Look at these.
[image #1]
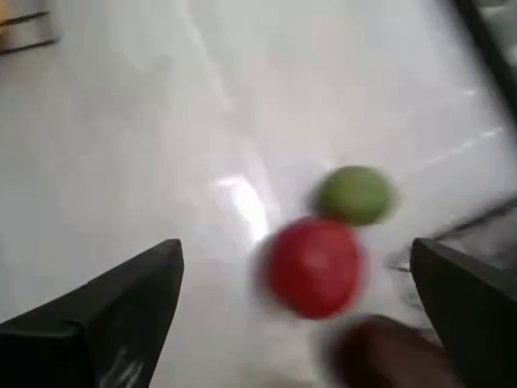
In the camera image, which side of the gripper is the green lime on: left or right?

right

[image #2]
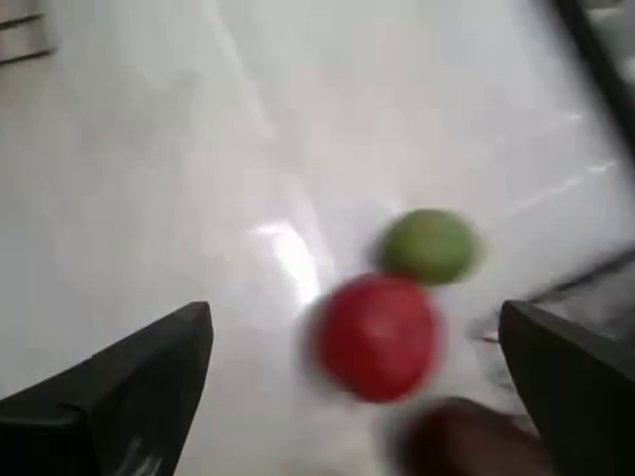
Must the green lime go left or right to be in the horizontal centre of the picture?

left

